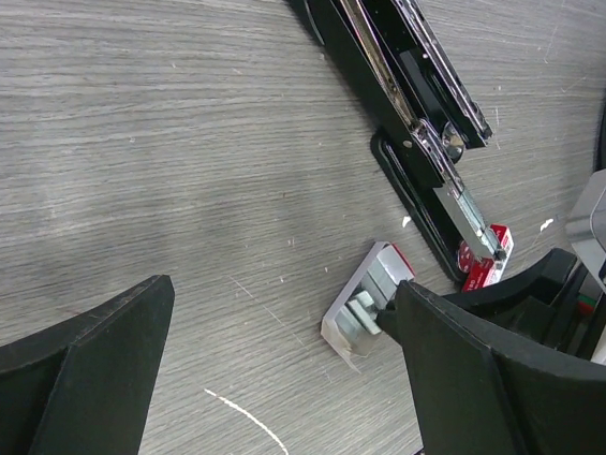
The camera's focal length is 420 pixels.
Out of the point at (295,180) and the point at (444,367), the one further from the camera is the point at (295,180).
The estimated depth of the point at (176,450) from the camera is 212 mm.
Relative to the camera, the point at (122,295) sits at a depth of 118 mm.
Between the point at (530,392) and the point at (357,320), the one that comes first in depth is the point at (530,392).
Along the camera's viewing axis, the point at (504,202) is 400 mm out.
